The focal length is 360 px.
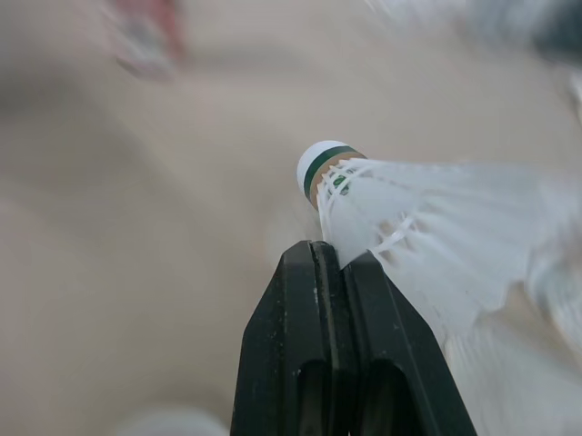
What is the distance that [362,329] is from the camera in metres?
0.061

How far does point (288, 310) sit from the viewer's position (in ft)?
0.207

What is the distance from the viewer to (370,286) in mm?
68

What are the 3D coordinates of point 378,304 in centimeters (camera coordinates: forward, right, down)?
(6.5, 1.6, 1.6)

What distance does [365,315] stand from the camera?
6.3 centimetres

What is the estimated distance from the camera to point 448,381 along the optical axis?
0.057 metres

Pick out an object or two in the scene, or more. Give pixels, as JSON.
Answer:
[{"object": "shuttlecock", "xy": [409, 232]}]

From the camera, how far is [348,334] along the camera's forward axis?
0.063m

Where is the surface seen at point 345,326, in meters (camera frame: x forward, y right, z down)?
(0.064, 0.010, 0.019)

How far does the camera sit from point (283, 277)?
0.070 meters

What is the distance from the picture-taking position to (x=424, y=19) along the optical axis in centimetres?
50.1
